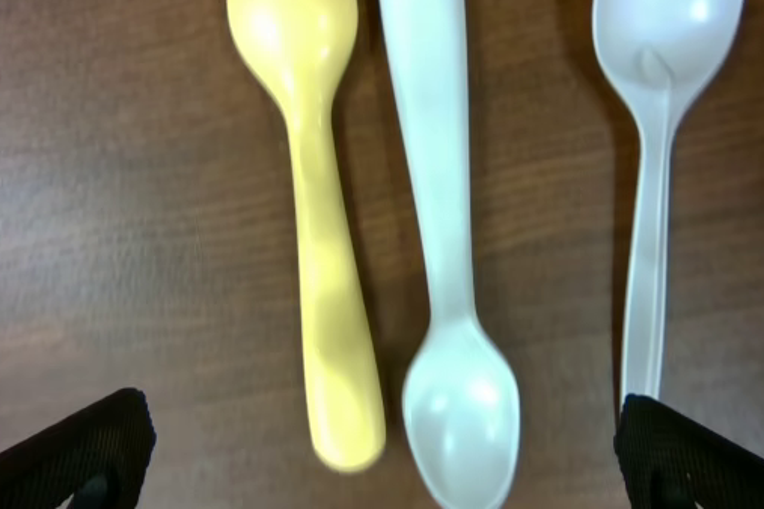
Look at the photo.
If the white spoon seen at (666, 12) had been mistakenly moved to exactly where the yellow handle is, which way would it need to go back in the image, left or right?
Right
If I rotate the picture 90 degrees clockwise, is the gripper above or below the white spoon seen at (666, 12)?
Above
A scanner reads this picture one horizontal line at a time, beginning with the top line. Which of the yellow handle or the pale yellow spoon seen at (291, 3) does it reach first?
The pale yellow spoon
